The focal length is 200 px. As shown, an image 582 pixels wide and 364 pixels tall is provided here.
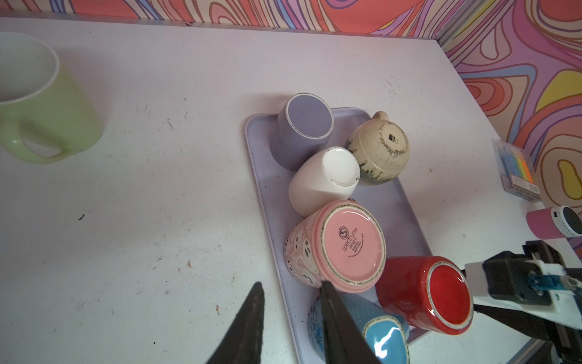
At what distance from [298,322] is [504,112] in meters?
0.784

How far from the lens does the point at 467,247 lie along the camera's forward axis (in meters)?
0.396

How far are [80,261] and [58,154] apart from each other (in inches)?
4.70

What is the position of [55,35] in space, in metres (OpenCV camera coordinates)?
(-0.373, -0.209, 0.318)

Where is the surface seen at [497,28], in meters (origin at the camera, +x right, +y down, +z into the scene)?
(0.582, -0.400, 0.577)

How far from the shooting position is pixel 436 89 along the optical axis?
22.16 inches

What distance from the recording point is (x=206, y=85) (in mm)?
362

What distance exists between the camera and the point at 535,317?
0.677 feet

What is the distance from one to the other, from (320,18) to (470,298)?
0.600m

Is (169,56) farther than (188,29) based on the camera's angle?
No

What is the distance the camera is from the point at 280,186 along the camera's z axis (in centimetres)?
33.0

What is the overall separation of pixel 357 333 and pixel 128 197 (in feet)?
1.031

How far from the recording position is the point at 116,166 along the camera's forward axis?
277 mm

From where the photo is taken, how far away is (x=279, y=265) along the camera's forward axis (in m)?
0.288

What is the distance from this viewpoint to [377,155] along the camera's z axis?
0.305 metres

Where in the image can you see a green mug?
(41,103)

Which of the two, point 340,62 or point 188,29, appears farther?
point 340,62

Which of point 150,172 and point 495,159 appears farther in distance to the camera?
point 495,159
